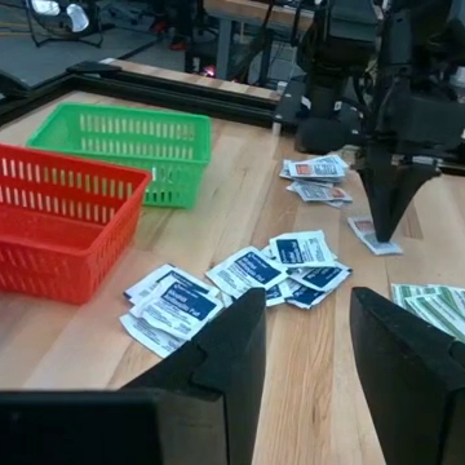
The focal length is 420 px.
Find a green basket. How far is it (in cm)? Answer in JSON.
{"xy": [145, 140], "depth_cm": 45.4}
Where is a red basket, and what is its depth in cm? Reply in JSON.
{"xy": [51, 204], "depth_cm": 35.5}
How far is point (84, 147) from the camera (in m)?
0.445
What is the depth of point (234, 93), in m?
0.668
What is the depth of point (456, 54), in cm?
30.9
